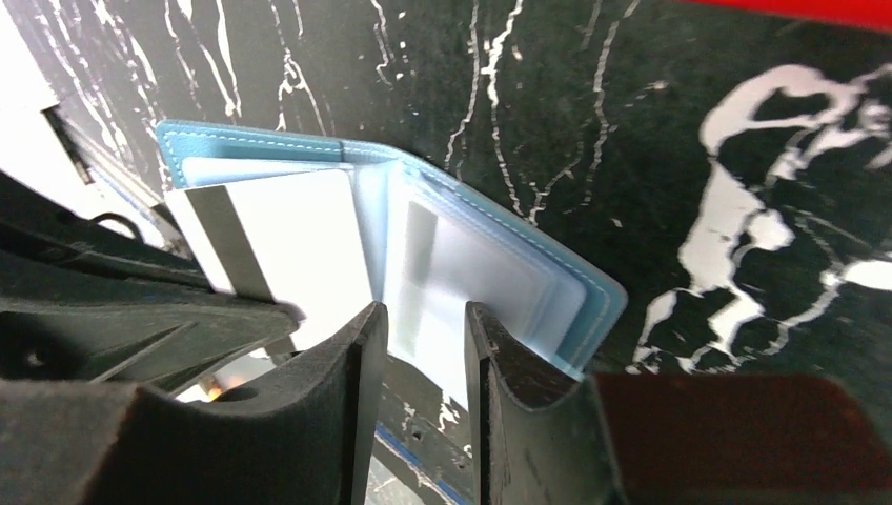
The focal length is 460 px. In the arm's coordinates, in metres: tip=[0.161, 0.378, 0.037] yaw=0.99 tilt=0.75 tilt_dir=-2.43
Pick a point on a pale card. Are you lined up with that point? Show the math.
Pale card: pixel (296, 226)
Going straight down, the gripper lands at: (448, 290)
Error right in the image ≈ -0.045 m
Error up in the image ≈ 0.019 m
Image right, in the arm's axes = (cos(yaw), sin(yaw)) = (cos(0.99), sin(0.99)) = (0.549, 0.836)
Image up, in the arm's axes = (-sin(yaw), cos(yaw)) = (-0.836, 0.549)
Move = error right × image right + error up × image up = -0.045 × (0.549, 0.836) + 0.019 × (-0.836, 0.549) = (-0.041, -0.027) m
New position = tip + move = (0.161, 0.378) + (-0.041, -0.027) = (0.120, 0.351) m
Length of the move = √((-0.041)² + (-0.027)²) = 0.049 m
Lined up (within 0.02 m)? 0.049 ≥ 0.02, so no
